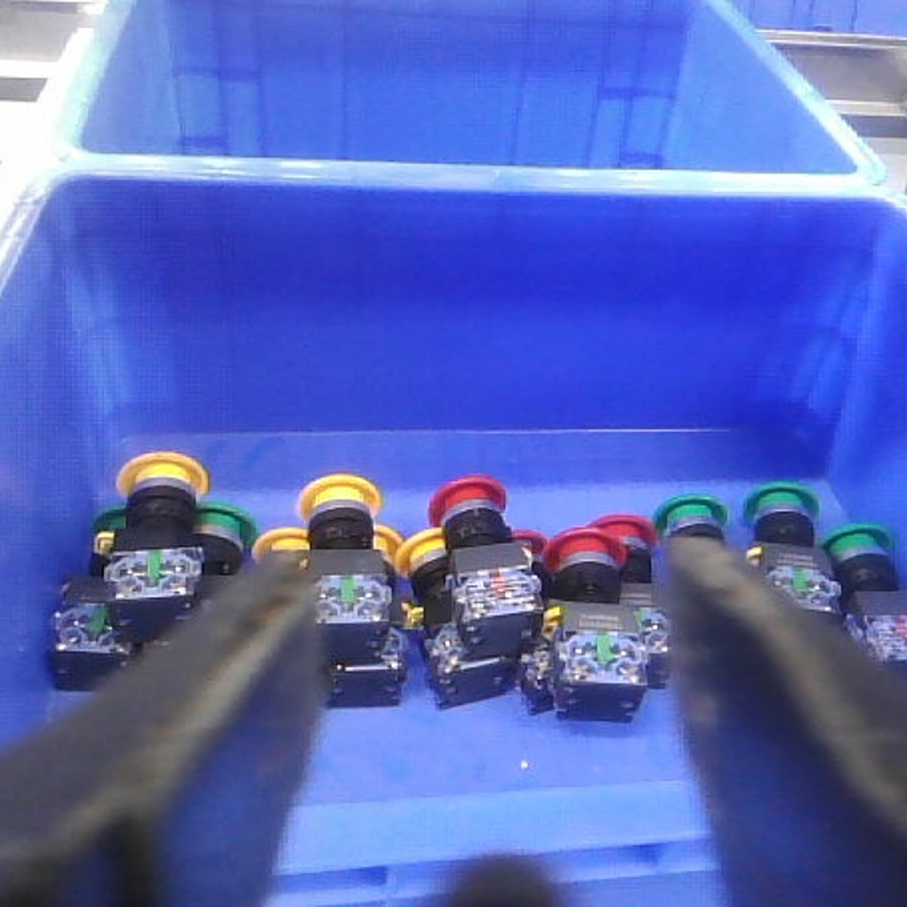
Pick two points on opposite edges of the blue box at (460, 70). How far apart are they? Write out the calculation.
Real size ≈ 43.0 cm
Edges: (87, 54), (808, 85)
Size in pixels = √((808 − 87)² + (85 − 54)²) = 722 px
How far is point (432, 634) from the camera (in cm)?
43.2
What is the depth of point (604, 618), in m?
0.411
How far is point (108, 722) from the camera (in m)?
0.079
